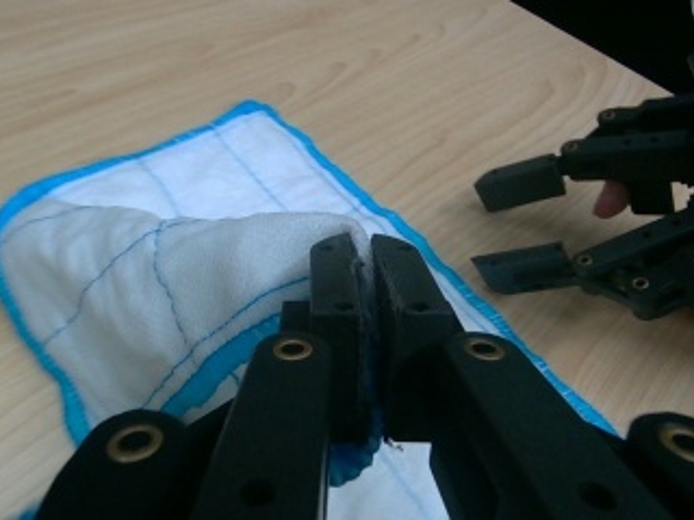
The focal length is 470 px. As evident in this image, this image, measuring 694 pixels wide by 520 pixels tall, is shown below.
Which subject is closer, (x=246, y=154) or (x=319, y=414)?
(x=319, y=414)

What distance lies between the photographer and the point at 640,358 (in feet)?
0.756

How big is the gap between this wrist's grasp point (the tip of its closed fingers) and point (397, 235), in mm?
129

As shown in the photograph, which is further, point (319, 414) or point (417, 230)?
point (417, 230)

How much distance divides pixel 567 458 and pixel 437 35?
1.271ft

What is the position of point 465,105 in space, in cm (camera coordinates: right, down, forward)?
(8.1, -10.7, 32.9)

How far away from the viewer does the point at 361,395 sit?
0.270 feet

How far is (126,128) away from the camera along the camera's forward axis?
25.0 cm

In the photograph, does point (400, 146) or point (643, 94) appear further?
point (643, 94)

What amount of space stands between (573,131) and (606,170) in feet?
0.421

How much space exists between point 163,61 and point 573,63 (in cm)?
32.2

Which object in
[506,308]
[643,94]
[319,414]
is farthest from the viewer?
[643,94]

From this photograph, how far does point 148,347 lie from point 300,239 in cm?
6.4

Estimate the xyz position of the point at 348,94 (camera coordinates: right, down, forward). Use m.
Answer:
(0.000, -0.109, 0.309)

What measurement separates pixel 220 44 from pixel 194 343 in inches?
9.98

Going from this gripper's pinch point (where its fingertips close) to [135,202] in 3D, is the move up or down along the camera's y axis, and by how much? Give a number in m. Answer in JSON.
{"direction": "up", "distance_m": 0.034}

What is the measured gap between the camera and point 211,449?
64 millimetres

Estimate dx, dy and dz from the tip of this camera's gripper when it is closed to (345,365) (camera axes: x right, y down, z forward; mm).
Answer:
(-3, 11, -33)

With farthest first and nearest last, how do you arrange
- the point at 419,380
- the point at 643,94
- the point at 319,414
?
the point at 643,94 → the point at 419,380 → the point at 319,414

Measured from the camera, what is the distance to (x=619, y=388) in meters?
0.218

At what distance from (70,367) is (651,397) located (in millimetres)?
244

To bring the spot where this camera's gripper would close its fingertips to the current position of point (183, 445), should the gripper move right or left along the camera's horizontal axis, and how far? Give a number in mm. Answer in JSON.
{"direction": "left", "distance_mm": 23}

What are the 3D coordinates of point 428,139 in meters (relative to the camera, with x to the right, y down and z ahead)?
(0.050, -0.075, 0.297)

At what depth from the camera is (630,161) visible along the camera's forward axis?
8.48 inches

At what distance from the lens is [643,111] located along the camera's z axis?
0.218 metres

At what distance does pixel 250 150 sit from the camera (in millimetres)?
255

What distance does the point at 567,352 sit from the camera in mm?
223
